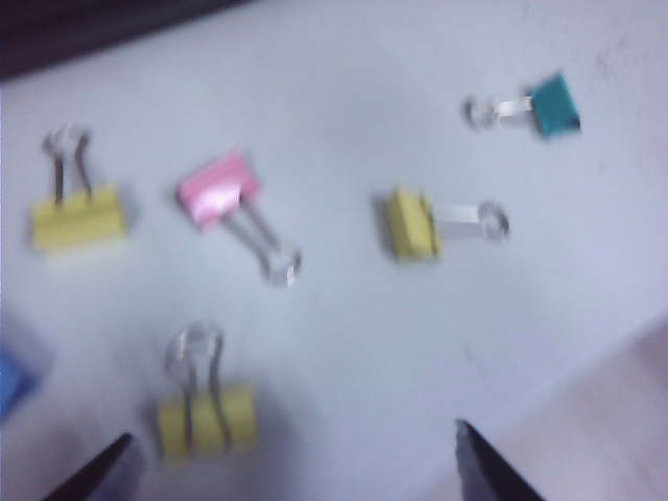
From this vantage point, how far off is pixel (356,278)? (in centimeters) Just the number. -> 16.2
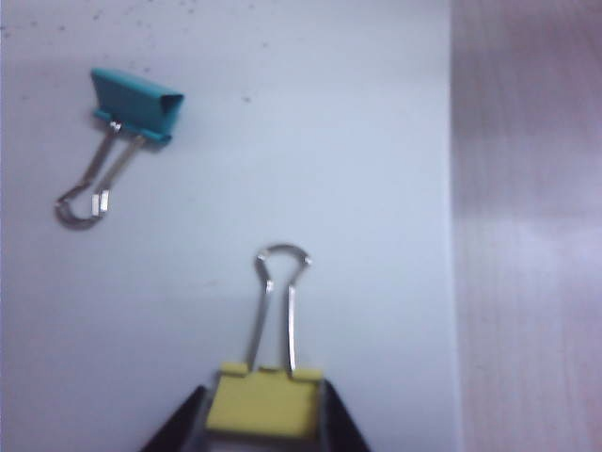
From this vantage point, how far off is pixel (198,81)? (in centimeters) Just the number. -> 13.1
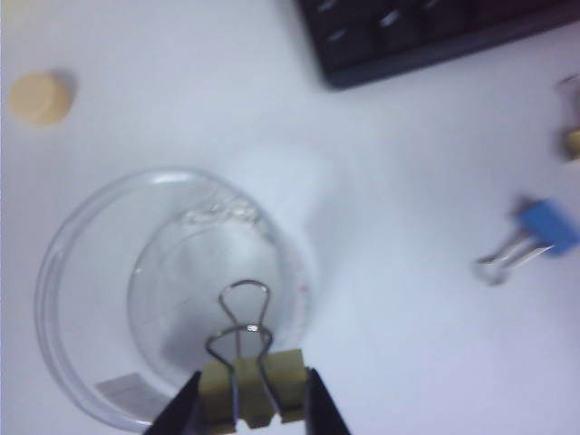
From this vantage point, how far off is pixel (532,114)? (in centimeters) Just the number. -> 21.3
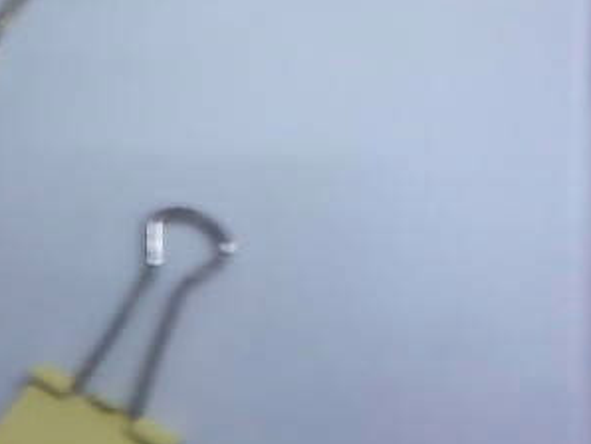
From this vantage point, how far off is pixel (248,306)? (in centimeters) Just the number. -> 13.7
